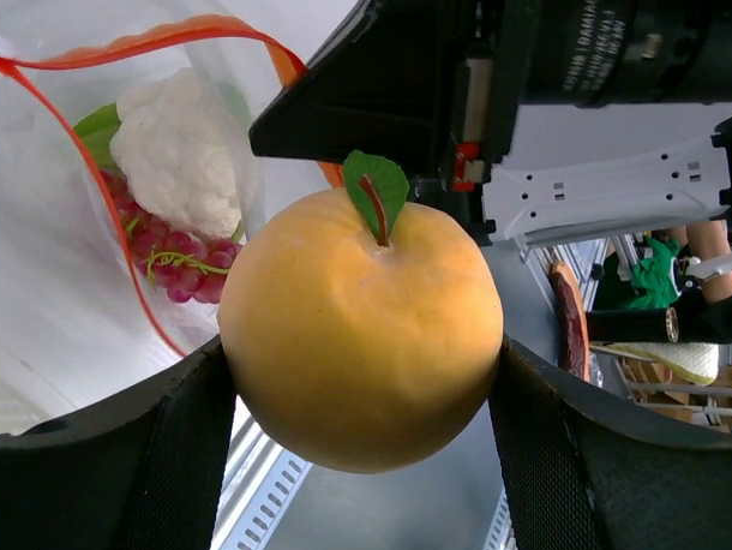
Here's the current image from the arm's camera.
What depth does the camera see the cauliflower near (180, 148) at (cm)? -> 31 centimetres
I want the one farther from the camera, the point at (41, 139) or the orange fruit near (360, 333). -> the point at (41, 139)
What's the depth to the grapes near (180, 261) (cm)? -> 33 centimetres
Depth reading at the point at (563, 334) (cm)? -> 88 centimetres
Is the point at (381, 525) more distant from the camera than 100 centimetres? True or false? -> false
